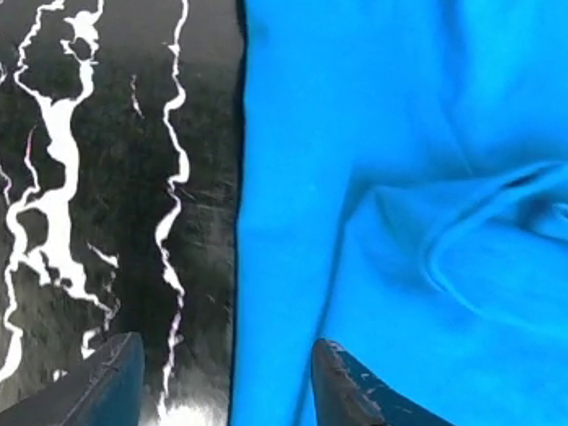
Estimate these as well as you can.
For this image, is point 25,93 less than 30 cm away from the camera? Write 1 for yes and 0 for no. 1
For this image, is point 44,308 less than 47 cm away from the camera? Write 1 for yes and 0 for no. 1
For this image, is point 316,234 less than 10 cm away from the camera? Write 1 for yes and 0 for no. 0
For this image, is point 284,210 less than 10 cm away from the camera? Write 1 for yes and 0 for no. 0
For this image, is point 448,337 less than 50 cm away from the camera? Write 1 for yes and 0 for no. 1
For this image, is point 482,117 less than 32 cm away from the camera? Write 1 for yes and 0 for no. 1
